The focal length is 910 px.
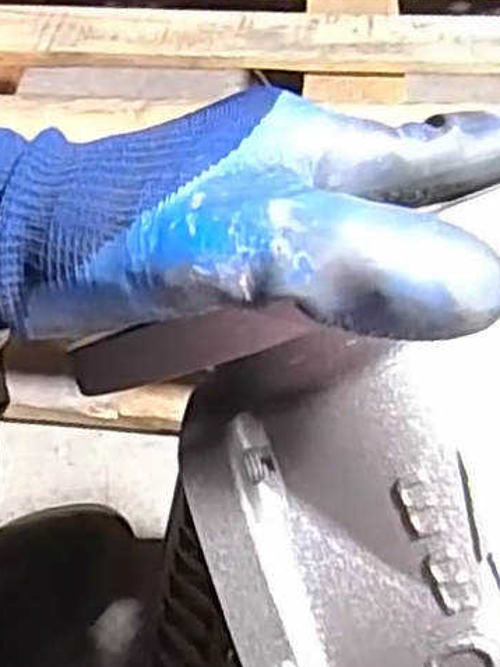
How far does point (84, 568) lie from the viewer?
64.8 centimetres

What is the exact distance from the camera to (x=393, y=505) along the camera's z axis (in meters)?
0.274

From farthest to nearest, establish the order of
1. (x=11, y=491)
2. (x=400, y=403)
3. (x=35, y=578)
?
(x=11, y=491)
(x=35, y=578)
(x=400, y=403)

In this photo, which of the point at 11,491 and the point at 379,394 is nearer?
the point at 379,394

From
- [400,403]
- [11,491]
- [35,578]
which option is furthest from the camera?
[11,491]

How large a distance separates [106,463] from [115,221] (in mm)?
541

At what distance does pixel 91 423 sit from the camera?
0.739m

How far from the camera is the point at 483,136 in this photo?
25.5cm

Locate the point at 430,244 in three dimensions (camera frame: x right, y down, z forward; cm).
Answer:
(4.1, -2.0, 20.9)

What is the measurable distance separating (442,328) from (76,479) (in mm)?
559

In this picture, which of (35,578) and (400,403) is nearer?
(400,403)

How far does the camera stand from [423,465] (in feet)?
0.882

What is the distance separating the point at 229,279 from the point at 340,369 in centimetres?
7.4

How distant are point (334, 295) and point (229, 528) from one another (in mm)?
98

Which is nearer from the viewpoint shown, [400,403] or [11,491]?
[400,403]

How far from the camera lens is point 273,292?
0.671 feet

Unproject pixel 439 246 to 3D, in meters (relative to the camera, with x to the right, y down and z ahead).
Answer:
(0.043, -0.020, 0.209)

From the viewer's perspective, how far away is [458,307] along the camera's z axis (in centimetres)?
20.6

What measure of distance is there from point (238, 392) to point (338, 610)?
0.223ft

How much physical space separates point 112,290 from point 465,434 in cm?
11.3

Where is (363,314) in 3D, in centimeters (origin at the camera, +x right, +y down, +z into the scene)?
(2.6, -0.5, 21.1)

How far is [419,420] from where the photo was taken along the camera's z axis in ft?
0.880

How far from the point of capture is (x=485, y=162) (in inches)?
9.97
